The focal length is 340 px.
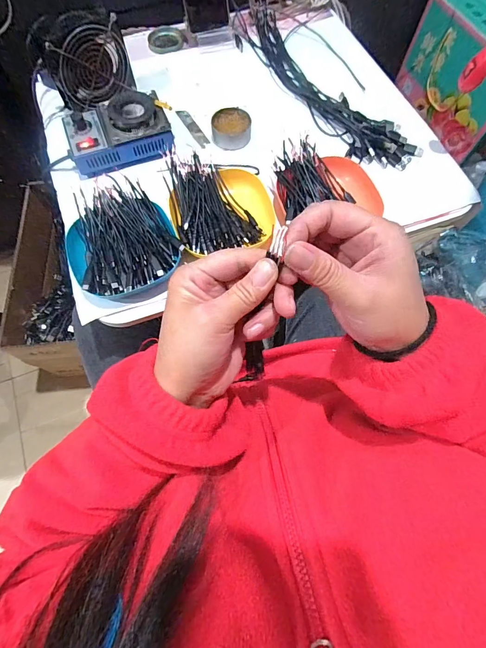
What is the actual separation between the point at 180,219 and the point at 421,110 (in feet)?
2.75

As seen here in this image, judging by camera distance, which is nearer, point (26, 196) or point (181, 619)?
point (181, 619)

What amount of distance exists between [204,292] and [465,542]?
21.5 cm

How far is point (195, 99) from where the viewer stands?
59.2 cm

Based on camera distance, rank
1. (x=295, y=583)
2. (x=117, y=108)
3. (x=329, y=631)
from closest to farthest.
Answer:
(x=329, y=631) < (x=295, y=583) < (x=117, y=108)

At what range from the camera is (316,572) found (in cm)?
19.3

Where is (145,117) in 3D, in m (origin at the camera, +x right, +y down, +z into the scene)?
(-0.145, -0.308, 0.508)

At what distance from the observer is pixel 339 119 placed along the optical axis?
1.843 feet

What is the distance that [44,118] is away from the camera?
580 mm

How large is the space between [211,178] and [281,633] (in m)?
0.48

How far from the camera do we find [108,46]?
0.52 meters

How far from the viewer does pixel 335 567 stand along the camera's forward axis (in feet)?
0.63

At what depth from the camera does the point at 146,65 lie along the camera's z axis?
2.021 ft

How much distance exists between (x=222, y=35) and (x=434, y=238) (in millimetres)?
658

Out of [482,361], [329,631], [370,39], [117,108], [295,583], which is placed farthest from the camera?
[370,39]

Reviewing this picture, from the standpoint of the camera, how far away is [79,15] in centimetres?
49.5

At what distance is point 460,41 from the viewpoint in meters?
0.76

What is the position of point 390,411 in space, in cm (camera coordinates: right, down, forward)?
(10.7, 6.3, 24.8)

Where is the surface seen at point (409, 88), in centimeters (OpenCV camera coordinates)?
(45.3, -64.2, 93.2)

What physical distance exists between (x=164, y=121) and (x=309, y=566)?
0.57 metres

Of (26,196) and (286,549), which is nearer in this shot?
(286,549)

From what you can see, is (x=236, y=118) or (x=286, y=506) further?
(x=236, y=118)

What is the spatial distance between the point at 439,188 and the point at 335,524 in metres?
0.51
